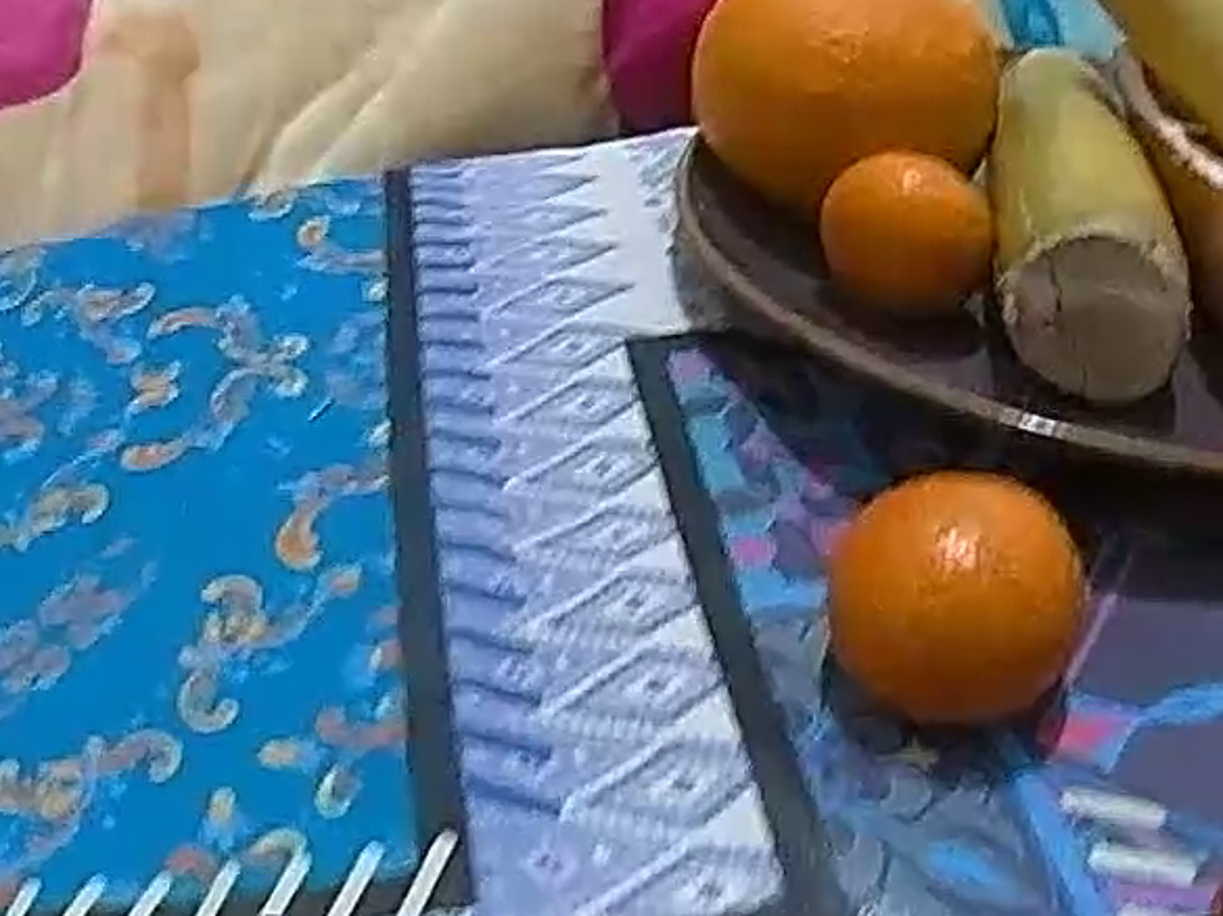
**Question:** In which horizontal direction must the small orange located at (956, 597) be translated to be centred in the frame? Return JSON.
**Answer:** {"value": "left"}

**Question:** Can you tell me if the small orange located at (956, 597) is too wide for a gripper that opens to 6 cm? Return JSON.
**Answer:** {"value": false}

